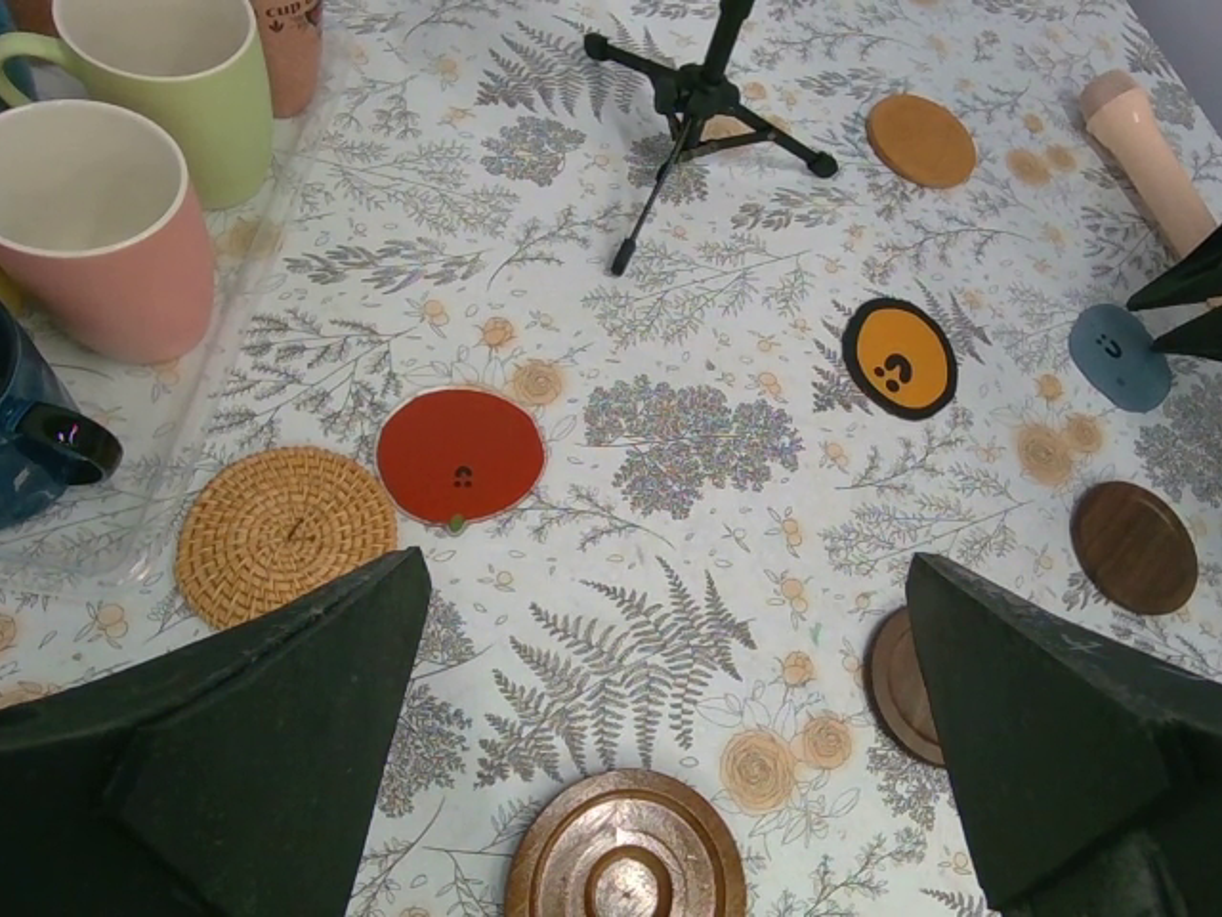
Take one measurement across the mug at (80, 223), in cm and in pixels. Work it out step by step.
Actual size ≈ 10.9 cm
Edges: (72, 99), (89, 347)
Size in the image = √((89 − 72)² + (347 − 99)²) = 249 px
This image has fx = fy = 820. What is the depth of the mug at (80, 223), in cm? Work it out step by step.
Depth = focal length × actual size ÷ size in the image = 820 × 10.9 ÷ 249 = 35.9 cm
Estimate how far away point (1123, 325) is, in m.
0.61
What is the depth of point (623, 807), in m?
0.38
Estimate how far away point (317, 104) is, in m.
0.50
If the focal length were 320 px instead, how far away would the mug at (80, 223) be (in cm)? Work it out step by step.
Depth = focal length × actual size ÷ size in the image = 320 × 10.9 ÷ 249 = 14.0 cm
